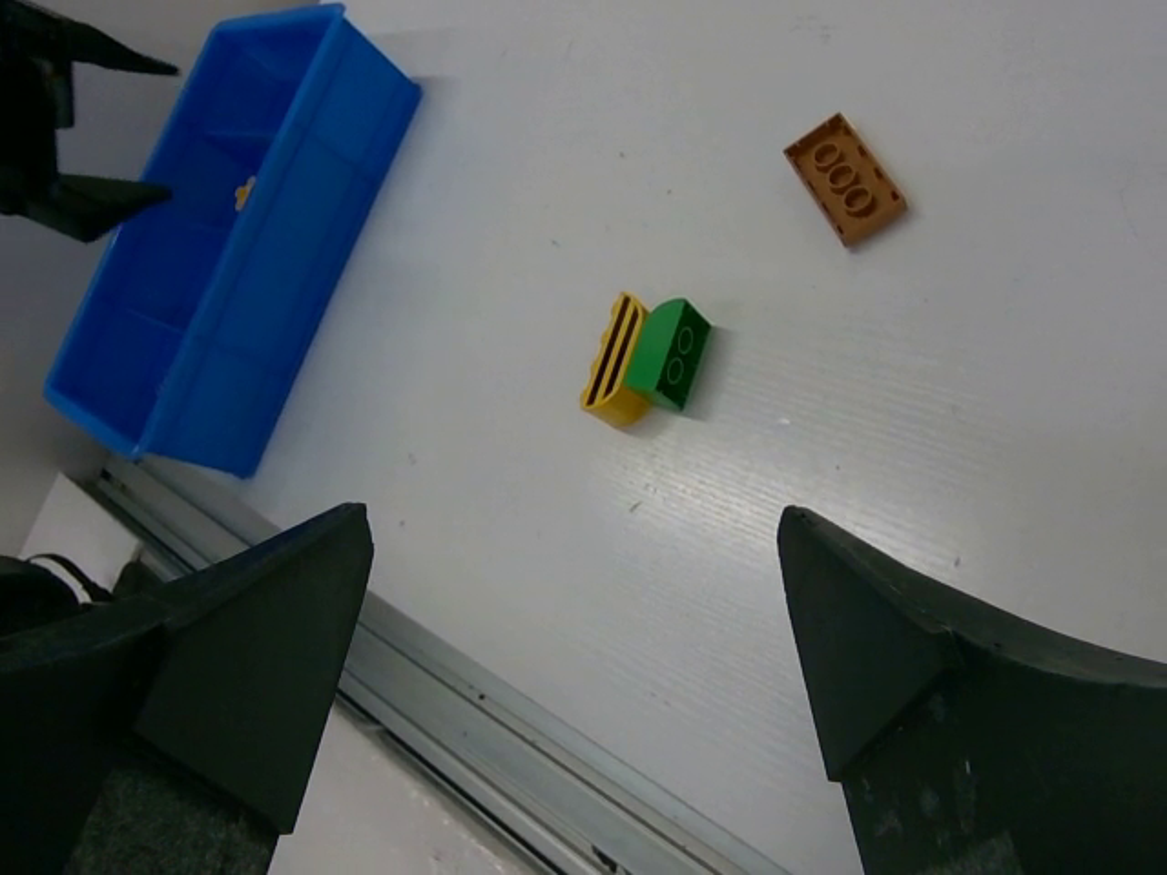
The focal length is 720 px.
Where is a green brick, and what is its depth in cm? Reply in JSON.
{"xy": [666, 360], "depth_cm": 33.5}
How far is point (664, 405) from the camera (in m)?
0.35
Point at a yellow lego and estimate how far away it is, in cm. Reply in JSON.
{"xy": [606, 396], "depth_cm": 34.9}
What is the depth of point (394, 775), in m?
0.38
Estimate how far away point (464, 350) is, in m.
0.45
